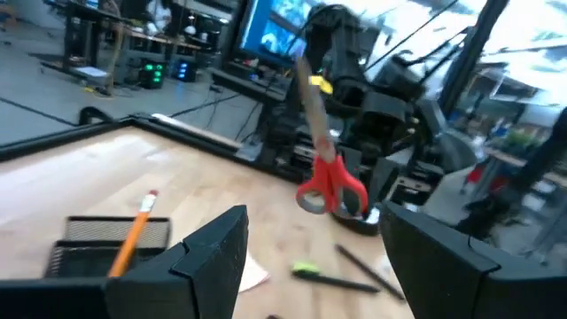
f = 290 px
To drag the orange pencil at pixel (120, 262) away from the red-handled scissors at pixel (320, 196), should I pull it leftward in the picture?

Yes.

After img = np.flipud(img), which side of the orange pencil at pixel (120, 262) is the red-handled scissors at pixel (320, 196) on, right or left?

Right.

If a scanner read this picture from top to bottom, which of the red-handled scissors at pixel (320, 196) or the orange pencil at pixel (120, 262) would get scanned first?

The red-handled scissors.

